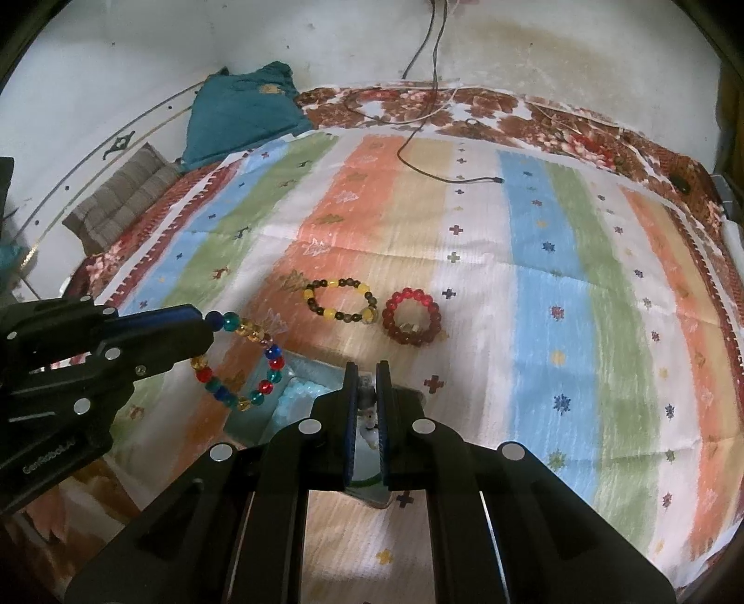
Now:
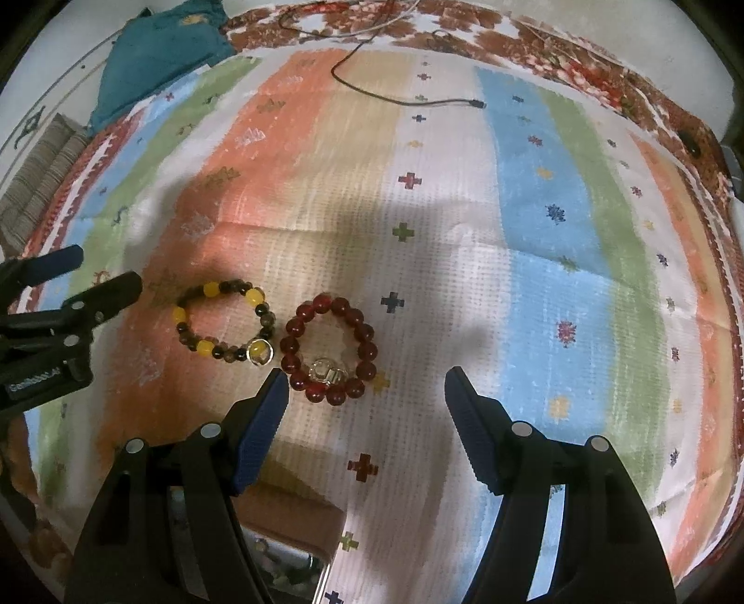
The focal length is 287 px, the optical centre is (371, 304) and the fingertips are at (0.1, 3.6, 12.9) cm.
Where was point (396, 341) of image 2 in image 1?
[452, 314]
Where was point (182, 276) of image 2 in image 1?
[308, 274]
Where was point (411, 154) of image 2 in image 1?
[456, 215]
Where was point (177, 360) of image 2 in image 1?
[304, 320]
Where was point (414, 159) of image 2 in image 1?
[457, 217]
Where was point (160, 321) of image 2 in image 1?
[289, 298]
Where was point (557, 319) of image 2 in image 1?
[550, 305]
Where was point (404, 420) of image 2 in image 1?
[458, 357]
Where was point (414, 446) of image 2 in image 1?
[465, 372]
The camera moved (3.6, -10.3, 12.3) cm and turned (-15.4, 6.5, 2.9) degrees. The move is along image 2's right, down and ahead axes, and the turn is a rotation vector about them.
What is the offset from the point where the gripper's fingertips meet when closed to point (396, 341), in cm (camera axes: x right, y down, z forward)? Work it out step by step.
Match in image 1: (452, 314)
Lens distortion: small
Without the rotation = (452, 314) rotated by (15.4, -6.5, -2.9) degrees = (418, 233)
Disparity in y = 233 - 341 = -108 px
Pixels from centre = 233 - 304 = -71 px
Depth = (focal length × move down - pixels from centre × move ahead) / disparity = (287 × (-10.3) - (-71) × 12.3) / (-108) = (-2956.1 - (-873.3)) / (-108) = -2082.8 / (-108) = 19.3 cm
Right of the camera = (x - centre x) × depth / focal length = (396 - 371) × 19.3 / 287 = 1.7 cm
Down from the camera = (y - centre y) × depth / focal length = (341 - 304) × 19.3 / 287 = 2.5 cm
From the fingertips = (right, down, depth) - fingertips = (1.7, 2.5, 19.3) - (0.1, 3.6, 12.9) = (1.6, -1.1, 6.4) cm
Between the fingers? no
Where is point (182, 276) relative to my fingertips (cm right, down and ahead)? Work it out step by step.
Match in image 1: (308, 274)
Lens distortion: too large to triangulate
Depth by eye ≈ 20.7 cm
Right of the camera ≈ -16.2 cm
Down from the camera ≈ -2.4 cm
From the fingertips = (right, down, depth) - fingertips = (-16.2, -2.4, 20.7) - (0.1, 3.6, 12.9) = (-16.3, -6.0, 7.8) cm
Between the fingers? no
